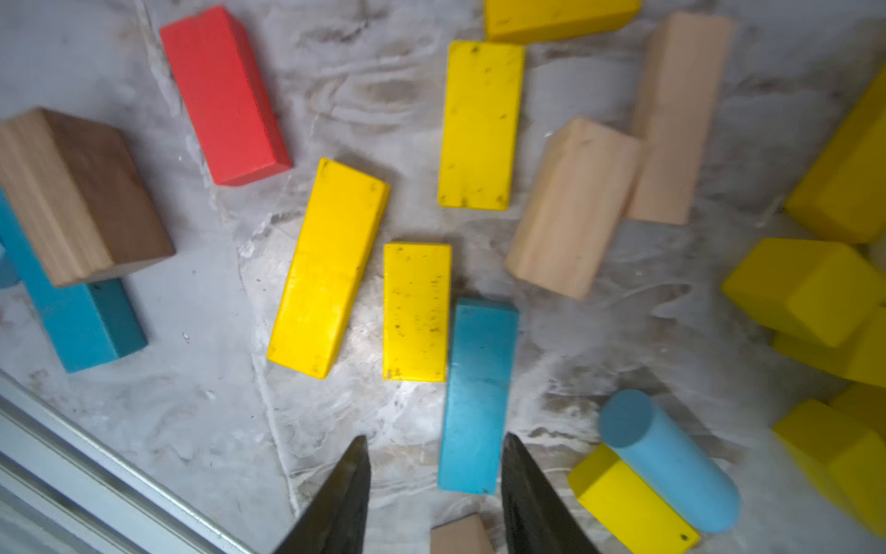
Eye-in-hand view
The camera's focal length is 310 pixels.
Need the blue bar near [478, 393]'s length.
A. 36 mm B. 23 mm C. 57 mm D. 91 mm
D
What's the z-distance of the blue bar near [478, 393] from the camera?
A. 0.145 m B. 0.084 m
A
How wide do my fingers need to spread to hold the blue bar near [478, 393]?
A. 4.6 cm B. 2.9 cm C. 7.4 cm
B
